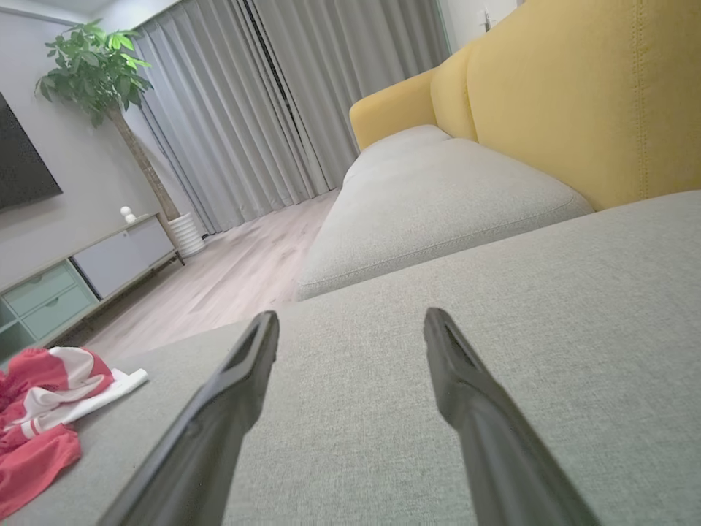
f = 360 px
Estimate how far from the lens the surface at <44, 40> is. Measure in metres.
2.854
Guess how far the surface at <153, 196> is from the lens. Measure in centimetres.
349.5
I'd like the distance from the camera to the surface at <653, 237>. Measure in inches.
13.2
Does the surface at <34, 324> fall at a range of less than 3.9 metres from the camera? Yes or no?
yes
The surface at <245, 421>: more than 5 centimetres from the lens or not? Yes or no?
yes
